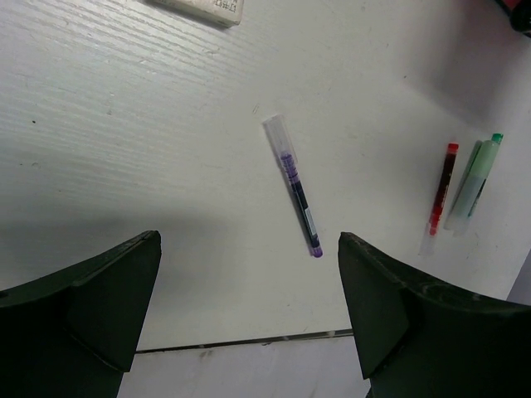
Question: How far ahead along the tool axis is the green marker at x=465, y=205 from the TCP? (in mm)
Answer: 179

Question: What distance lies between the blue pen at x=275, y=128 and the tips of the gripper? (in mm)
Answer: 123

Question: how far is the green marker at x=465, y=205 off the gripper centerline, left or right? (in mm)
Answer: right by 269

